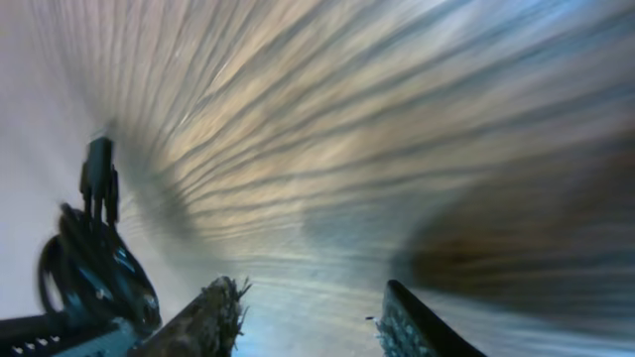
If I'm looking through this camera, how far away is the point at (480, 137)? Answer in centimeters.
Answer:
6.0 centimeters
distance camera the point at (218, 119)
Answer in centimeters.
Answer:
11.6 centimeters
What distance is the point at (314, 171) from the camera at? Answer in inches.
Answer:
3.8 inches
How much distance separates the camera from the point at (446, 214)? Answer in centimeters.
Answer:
7.5 centimeters
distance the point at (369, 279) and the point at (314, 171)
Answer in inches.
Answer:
1.7 inches
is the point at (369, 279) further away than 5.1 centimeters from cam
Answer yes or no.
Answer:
Yes
